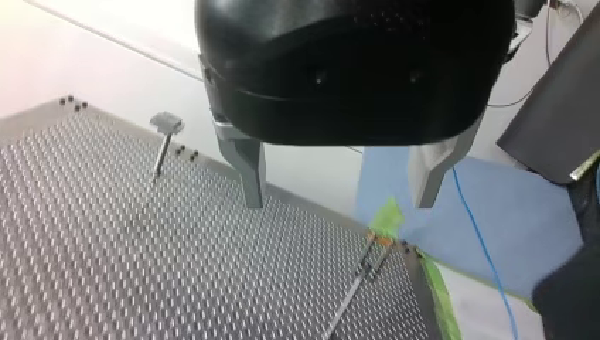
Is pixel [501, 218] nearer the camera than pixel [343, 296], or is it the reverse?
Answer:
In this photo, of pixel [501, 218] and pixel [343, 296], the one closer to the camera is pixel [343, 296].
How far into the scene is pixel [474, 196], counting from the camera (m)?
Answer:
The depth of pixel [474, 196] is 1.28 metres.
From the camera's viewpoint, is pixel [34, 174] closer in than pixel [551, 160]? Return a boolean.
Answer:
True
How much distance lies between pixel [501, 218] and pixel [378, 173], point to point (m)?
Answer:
The real-world distance between pixel [501, 218] and pixel [378, 173] is approximately 0.37 metres.
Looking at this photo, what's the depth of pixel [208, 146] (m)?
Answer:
The camera is separated from pixel [208, 146] by 1.38 metres.
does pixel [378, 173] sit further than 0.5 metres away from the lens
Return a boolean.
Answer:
True
